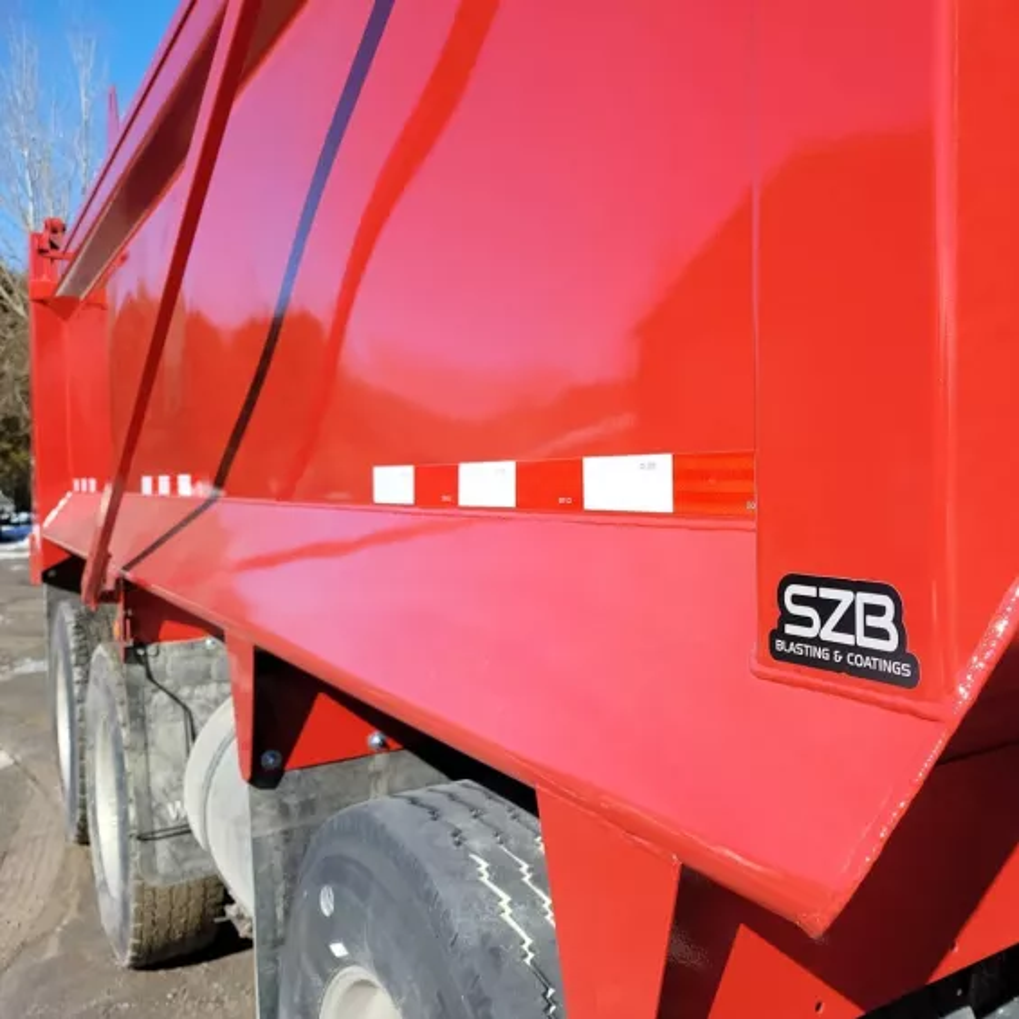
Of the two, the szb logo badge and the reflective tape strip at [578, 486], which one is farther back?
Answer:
reflective tape strip
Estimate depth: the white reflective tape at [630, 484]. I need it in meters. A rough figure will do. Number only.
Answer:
1.5
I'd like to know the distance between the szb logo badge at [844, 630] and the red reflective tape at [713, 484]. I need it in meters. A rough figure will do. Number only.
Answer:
0.2
